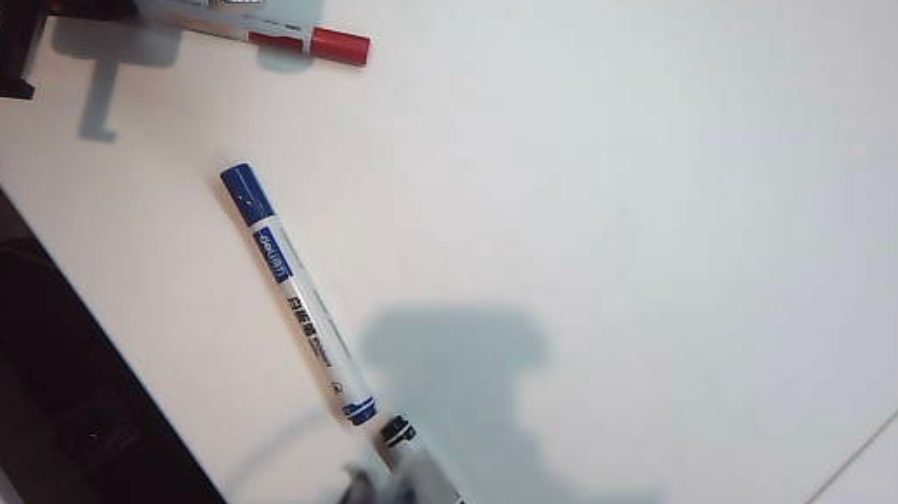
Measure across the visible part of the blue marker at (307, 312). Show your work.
Physical span ≈ 14.3 cm
Edge pixels: (231, 167), (364, 421)
Span in the image = √((364 − 231)² + (421 − 167)²) = 287 px
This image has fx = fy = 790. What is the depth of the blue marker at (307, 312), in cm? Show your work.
Depth = focal length × physical span ÷ span in the image = 790 × 14.3 ÷ 287 = 39.4 cm
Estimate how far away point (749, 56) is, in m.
0.479
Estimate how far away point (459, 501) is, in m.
0.392
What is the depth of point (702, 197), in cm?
45.6
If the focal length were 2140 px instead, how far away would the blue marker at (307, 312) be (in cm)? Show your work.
Depth = focal length × physical span ÷ span in the image = 2140 × 14.3 ÷ 287 = 106.6 cm
